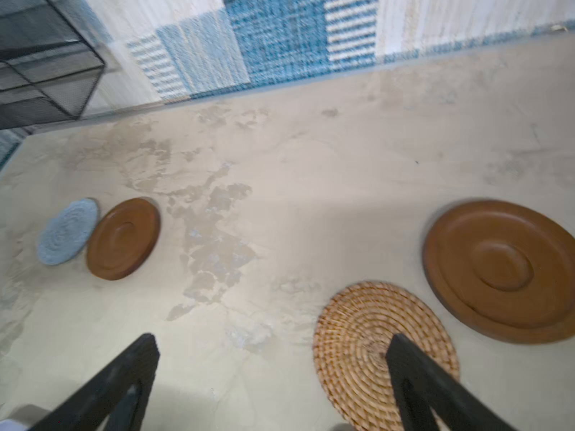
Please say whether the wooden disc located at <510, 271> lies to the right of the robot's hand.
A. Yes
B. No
A
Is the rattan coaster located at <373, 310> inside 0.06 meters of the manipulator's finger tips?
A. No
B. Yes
A
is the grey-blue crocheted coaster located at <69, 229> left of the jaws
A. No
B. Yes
B
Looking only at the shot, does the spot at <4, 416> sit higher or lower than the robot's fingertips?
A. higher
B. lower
B
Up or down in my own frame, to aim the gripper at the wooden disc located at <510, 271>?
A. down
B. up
A
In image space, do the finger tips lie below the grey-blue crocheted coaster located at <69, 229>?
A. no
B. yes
B
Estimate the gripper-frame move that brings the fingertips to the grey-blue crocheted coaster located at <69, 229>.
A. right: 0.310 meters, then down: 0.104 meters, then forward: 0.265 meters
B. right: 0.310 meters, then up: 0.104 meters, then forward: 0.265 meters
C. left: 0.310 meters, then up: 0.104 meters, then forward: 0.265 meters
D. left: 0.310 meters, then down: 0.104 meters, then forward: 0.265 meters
D
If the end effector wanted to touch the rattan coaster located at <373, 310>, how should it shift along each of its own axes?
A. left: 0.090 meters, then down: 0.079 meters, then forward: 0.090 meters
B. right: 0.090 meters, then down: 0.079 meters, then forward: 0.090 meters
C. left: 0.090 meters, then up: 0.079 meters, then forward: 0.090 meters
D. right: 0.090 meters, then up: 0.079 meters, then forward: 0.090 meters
B
